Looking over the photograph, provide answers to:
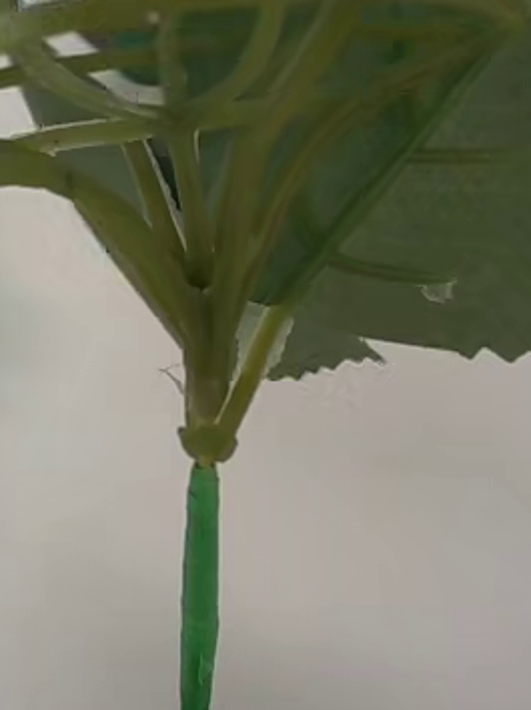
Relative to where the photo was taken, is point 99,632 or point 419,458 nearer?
point 99,632

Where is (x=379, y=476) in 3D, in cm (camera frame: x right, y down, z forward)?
(5.0, 5.4, 35.5)

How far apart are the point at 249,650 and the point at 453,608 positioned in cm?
9.2

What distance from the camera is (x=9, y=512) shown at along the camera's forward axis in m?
0.315

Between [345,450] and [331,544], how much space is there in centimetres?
4.2

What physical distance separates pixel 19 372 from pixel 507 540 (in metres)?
0.229

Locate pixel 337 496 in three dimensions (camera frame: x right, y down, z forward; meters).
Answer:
(0.031, 0.062, 0.349)

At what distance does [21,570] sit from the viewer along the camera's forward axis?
1.018 ft

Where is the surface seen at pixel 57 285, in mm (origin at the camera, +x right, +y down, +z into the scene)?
(-93, -31, 343)

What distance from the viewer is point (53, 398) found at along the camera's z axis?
1.085 ft

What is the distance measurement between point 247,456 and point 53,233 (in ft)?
0.434

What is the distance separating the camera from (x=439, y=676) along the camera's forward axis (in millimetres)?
339

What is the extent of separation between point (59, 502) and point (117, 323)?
81mm

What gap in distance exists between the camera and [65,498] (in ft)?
1.054

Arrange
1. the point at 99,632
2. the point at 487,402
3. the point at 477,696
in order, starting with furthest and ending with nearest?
the point at 487,402 > the point at 477,696 > the point at 99,632

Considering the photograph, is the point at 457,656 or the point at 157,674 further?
the point at 457,656

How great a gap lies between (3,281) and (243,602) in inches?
6.78

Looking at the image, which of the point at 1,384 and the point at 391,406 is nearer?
the point at 1,384

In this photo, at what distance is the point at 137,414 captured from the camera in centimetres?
33.7

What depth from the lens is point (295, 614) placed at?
331mm

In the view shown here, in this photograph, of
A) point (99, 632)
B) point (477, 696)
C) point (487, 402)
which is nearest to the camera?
point (99, 632)

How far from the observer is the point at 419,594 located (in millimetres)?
346

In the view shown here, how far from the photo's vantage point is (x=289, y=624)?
0.330m
